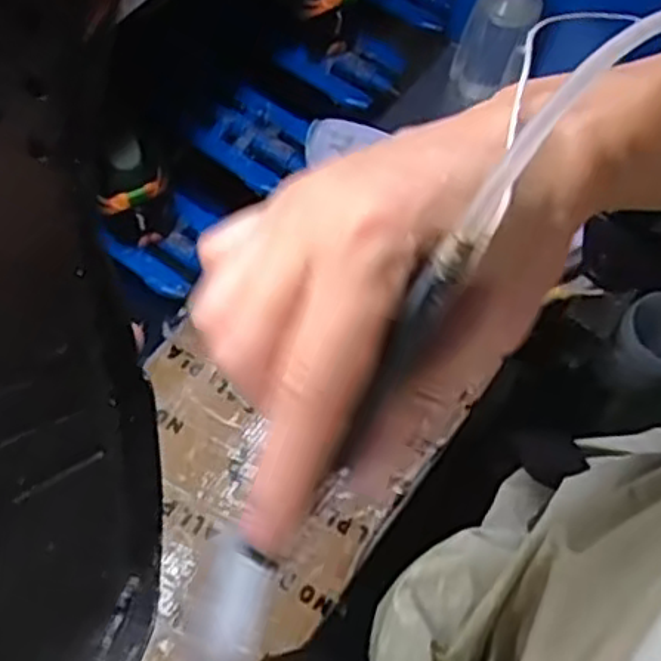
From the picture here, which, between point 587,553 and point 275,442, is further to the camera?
point 587,553

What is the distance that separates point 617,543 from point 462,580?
0.068m

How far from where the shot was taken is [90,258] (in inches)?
10.75

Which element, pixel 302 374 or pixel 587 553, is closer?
pixel 302 374

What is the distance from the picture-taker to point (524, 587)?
0.367 m

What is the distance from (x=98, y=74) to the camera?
260 mm

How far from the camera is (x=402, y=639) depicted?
35.9 cm

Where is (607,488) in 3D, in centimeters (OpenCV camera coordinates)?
(12.3, 6.8, 38.9)

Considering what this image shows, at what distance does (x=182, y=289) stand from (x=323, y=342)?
61.0 centimetres

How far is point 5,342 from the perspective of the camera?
0.843ft

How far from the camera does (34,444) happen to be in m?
0.271

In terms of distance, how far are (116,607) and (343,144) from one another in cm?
57.4

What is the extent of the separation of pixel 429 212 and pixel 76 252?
118 mm

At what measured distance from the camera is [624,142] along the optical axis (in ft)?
0.840

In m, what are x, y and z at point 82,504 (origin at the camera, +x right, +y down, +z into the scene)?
(-0.082, 0.056, 0.289)

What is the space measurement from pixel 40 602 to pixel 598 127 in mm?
224

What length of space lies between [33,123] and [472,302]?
14.0 cm

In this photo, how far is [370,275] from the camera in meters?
0.216

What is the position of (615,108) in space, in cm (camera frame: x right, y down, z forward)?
(9.0, -7.0, 25.8)

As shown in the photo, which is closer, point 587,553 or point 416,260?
point 416,260

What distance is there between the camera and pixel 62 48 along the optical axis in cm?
24.8
